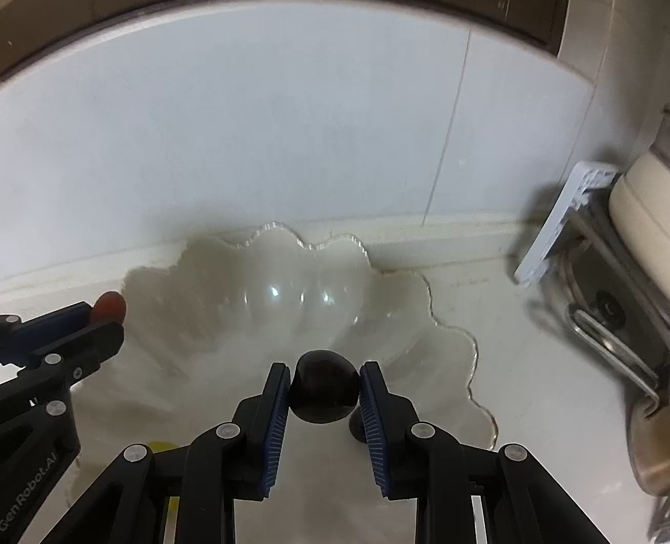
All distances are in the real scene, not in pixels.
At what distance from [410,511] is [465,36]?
12.76 inches

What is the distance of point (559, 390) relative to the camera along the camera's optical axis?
0.241 m

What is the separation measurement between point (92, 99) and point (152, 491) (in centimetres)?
22.8

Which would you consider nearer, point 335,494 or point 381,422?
point 381,422

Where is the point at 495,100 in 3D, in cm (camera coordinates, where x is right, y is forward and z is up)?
(13.8, 21.7, 14.8)

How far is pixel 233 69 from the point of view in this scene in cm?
16.5

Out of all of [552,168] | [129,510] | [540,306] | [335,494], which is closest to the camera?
[129,510]

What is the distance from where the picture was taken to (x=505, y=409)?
0.231 meters

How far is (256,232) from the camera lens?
0.880 feet

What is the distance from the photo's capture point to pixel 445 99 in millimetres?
212

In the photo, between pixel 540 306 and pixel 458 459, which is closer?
pixel 458 459

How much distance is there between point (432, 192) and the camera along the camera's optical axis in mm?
284

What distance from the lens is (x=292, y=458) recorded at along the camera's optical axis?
0.629 feet

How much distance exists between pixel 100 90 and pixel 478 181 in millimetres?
332

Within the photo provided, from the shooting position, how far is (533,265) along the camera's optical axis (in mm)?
295

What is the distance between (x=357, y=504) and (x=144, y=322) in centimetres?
20.7

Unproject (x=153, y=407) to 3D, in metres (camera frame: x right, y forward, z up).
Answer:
(-0.139, 0.196, -0.103)
